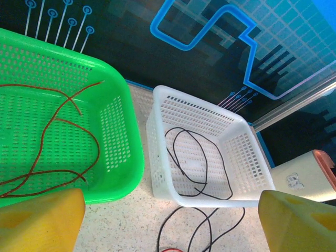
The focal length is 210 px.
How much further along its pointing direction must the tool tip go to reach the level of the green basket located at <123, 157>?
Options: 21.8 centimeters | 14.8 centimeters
21.8 centimeters
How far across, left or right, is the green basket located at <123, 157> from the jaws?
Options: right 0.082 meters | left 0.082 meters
left 0.082 meters
